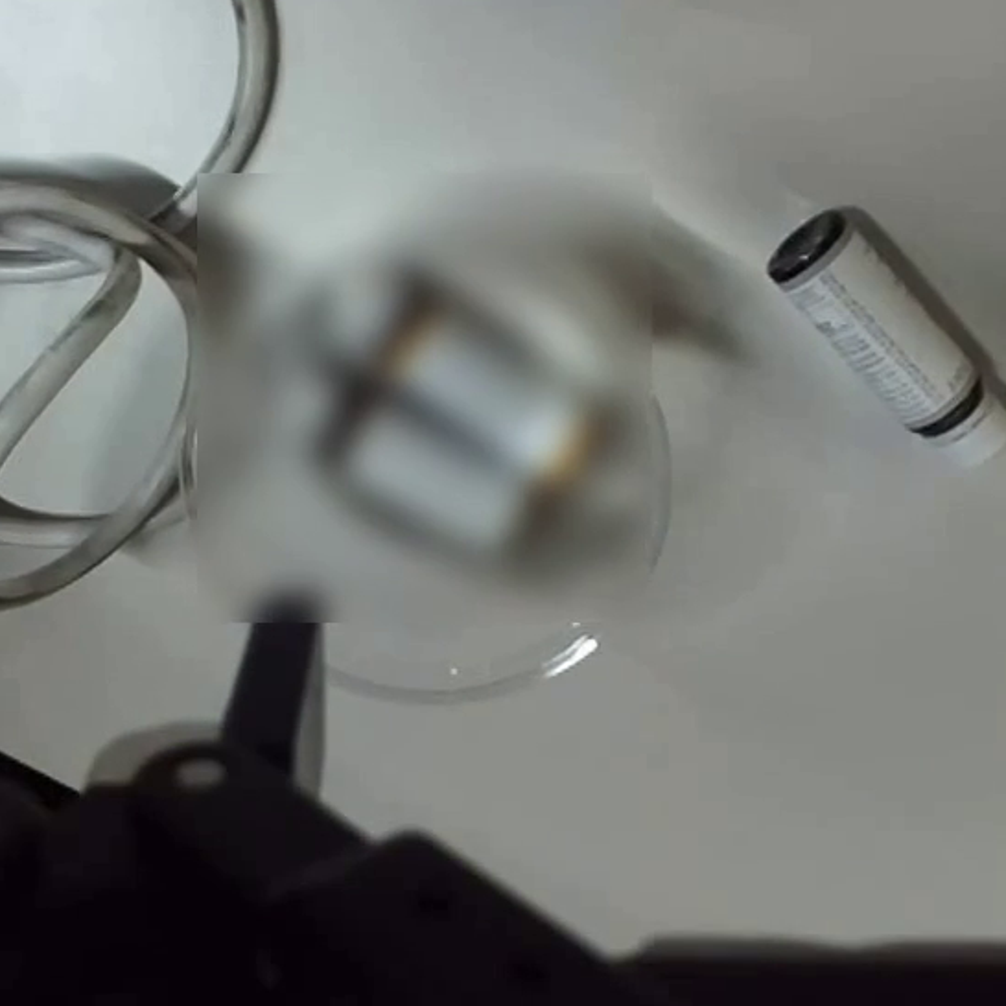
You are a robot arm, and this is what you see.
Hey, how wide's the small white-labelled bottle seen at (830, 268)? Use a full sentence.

The true width of the small white-labelled bottle seen at (830, 268) is 0.02 m.

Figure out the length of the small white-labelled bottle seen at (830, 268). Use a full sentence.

The span of the small white-labelled bottle seen at (830, 268) along its longest direction is 0.08 m.

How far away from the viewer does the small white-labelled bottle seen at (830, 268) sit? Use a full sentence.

From the viewpoint of this photo, the small white-labelled bottle seen at (830, 268) is 0.35 m away.

